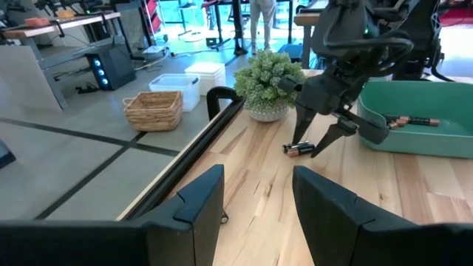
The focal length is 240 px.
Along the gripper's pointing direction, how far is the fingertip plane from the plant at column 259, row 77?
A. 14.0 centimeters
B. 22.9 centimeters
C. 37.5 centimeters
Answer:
C
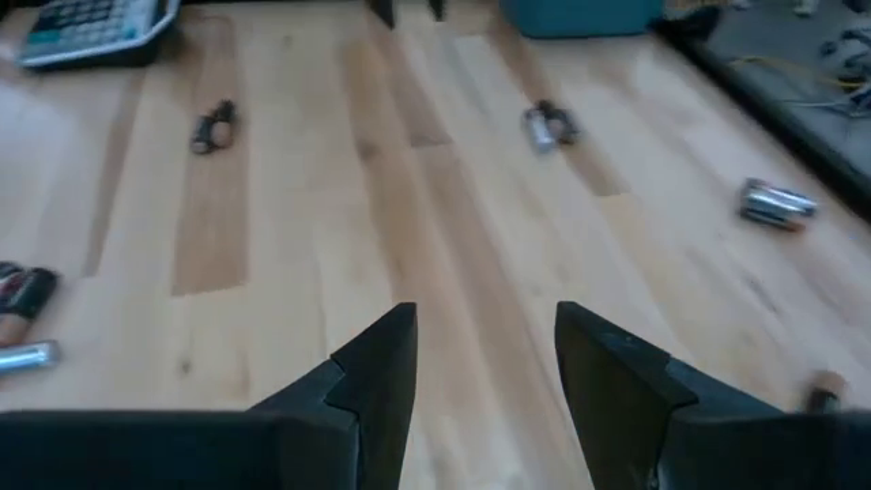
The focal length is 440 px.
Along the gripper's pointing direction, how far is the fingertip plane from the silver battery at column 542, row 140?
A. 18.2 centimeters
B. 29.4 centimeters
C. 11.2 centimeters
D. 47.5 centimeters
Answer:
B
